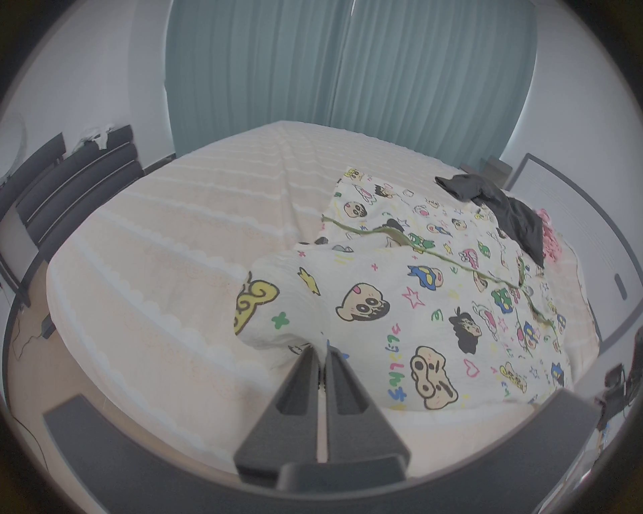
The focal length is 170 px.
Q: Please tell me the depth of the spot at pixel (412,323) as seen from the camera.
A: 14 cm
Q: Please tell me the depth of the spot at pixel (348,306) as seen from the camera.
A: 14 cm
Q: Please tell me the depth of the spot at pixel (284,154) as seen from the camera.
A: 45 cm
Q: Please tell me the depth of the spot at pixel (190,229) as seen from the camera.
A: 20 cm
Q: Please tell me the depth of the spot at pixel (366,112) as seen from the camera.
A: 110 cm
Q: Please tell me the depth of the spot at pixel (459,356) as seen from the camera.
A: 12 cm
